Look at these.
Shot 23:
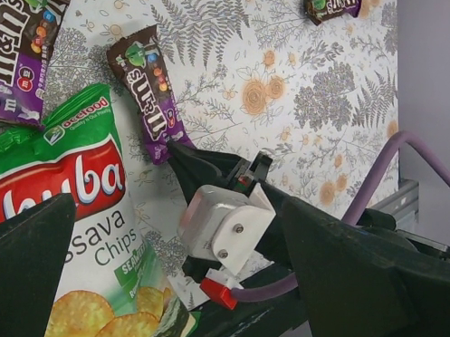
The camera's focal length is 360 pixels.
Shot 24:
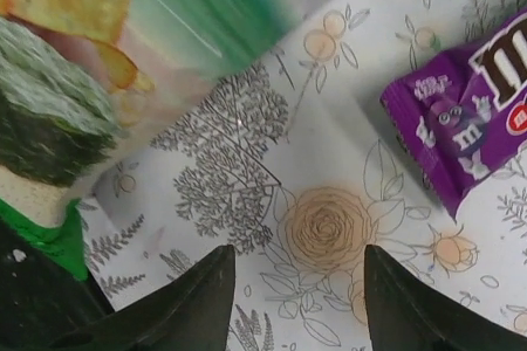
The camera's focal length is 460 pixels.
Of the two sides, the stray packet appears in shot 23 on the left.
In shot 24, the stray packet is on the right.
